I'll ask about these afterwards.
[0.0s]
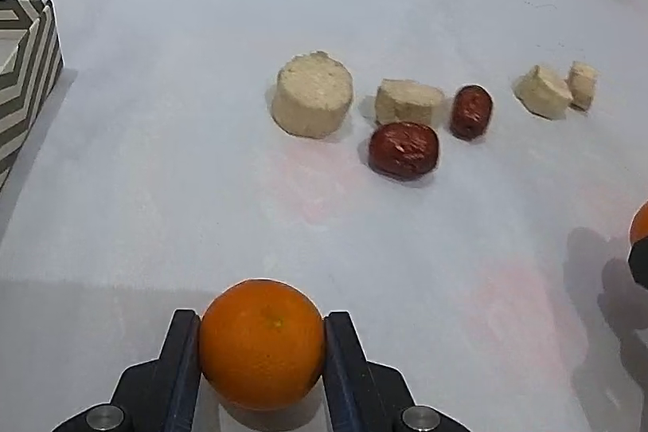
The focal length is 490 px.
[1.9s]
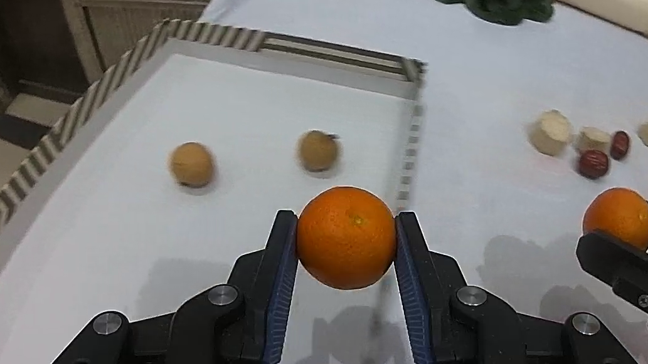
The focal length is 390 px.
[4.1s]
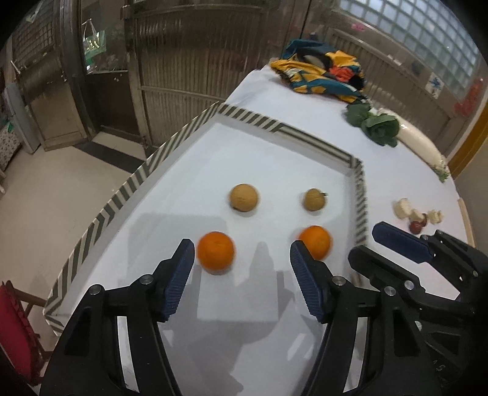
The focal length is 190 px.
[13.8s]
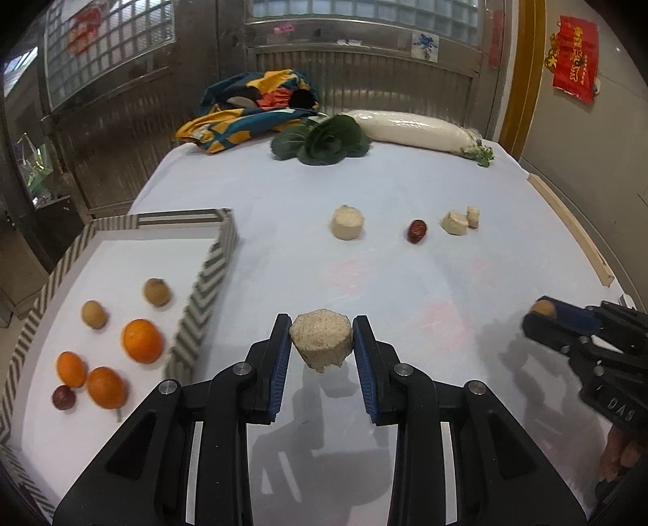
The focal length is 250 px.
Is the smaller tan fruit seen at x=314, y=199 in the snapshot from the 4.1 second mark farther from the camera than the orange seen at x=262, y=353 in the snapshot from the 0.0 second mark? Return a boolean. true
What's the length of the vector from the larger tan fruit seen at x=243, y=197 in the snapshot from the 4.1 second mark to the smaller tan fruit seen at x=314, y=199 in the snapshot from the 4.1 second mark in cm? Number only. 7.5
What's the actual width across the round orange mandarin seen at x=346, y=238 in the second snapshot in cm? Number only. 2.9
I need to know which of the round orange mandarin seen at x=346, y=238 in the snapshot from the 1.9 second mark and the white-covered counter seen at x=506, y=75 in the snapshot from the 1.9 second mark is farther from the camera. white-covered counter
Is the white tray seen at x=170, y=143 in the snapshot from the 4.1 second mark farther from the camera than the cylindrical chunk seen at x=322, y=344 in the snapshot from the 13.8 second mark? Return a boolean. true
